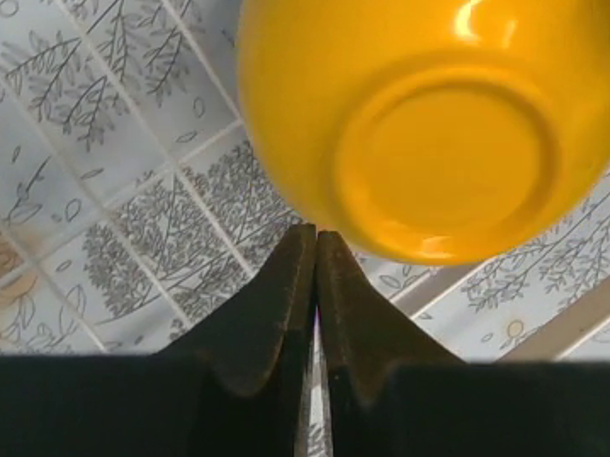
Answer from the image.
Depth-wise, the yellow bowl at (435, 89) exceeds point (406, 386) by 10.3 centimeters.
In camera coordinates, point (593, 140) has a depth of 15.6 centimeters.
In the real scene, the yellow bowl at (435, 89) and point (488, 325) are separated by 19.4 centimeters, point to point.
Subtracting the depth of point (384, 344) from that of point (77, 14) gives 14.3 centimeters.
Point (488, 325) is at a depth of 30.8 centimeters.
